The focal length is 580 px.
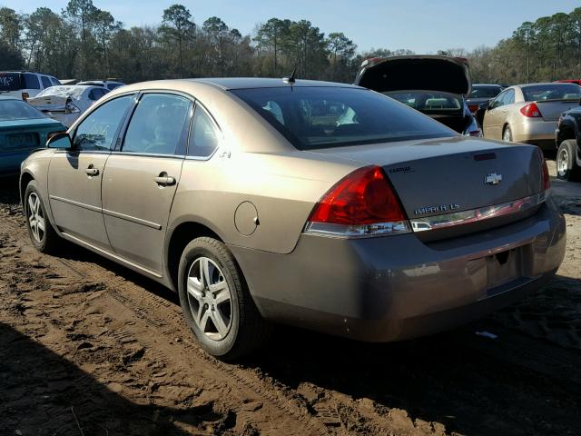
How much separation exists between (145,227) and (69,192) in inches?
54.7

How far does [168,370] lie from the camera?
3260 mm

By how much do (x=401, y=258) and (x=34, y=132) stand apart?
802 centimetres

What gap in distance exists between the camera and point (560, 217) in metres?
3.32

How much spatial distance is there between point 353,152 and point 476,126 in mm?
5307

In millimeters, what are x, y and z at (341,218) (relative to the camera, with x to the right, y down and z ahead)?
(231, 2, 2592)

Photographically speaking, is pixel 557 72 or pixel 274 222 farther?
pixel 557 72

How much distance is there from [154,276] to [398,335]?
1.86 metres

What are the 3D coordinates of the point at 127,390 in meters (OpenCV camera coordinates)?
(-0.86, 0.90, 3.03)

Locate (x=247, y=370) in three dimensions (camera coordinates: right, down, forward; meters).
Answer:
(-0.24, 0.86, 3.26)

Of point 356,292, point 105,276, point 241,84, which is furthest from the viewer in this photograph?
point 105,276

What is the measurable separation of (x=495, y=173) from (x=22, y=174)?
15.8 ft

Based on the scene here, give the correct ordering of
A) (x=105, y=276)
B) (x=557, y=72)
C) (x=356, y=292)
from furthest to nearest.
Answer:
(x=557, y=72) → (x=105, y=276) → (x=356, y=292)

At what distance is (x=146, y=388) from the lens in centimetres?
306

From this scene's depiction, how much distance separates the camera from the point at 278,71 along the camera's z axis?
77250 millimetres

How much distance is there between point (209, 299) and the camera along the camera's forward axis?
11.0 feet

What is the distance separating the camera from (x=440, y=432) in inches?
102

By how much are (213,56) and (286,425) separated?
80.7 meters

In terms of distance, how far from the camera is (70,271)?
5137 millimetres

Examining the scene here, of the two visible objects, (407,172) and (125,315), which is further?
(125,315)

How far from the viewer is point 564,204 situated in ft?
24.3

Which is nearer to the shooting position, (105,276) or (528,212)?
(528,212)

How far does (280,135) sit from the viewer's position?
3.16 metres
